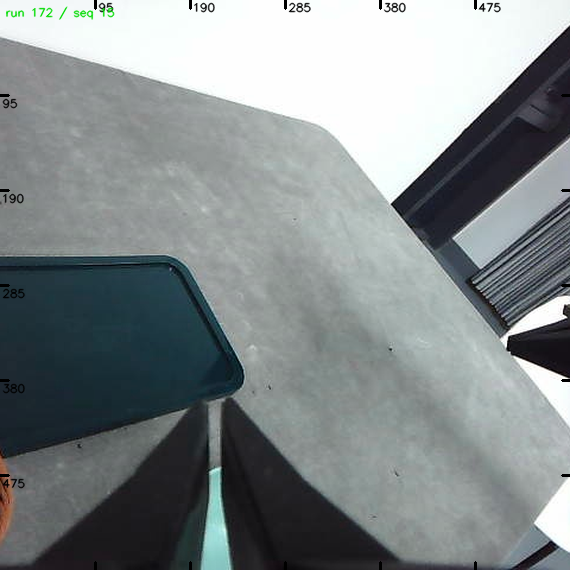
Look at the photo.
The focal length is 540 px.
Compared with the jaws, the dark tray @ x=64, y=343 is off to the left.
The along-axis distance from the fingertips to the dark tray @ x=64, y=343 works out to 27.6 centimetres.
